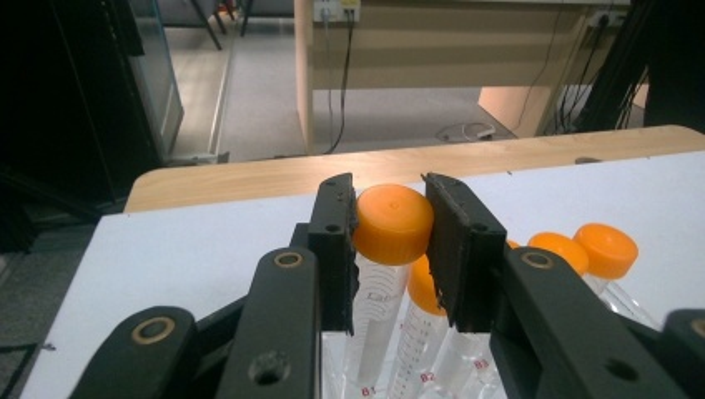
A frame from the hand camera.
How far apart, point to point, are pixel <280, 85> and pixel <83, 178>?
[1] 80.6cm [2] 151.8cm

2

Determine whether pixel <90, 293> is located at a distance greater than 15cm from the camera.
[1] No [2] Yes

2

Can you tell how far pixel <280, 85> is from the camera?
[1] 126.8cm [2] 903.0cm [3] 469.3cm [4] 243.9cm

4

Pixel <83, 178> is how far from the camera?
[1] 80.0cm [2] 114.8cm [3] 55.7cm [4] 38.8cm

2

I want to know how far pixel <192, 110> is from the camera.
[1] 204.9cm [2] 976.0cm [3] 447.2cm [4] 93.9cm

1

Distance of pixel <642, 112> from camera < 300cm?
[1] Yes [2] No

1

